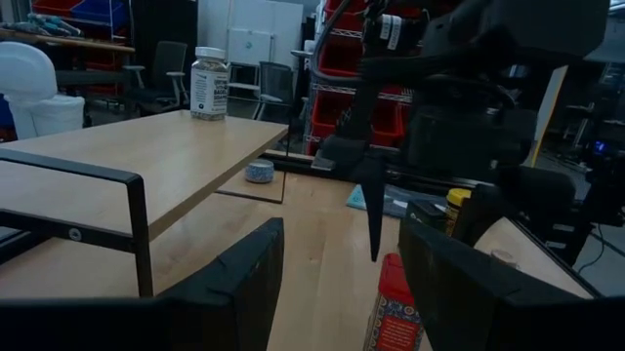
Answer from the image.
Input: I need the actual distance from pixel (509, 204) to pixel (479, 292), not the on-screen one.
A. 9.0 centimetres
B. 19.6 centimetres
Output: B. 19.6 centimetres
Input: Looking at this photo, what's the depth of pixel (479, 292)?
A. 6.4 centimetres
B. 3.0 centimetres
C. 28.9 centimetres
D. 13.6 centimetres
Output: A. 6.4 centimetres
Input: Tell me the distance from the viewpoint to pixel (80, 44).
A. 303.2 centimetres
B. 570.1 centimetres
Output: A. 303.2 centimetres
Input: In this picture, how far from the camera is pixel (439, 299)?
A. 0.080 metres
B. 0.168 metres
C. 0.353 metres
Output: A. 0.080 metres
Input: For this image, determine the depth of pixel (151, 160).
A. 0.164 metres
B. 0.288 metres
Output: B. 0.288 metres
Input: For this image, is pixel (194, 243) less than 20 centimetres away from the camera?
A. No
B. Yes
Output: A. No
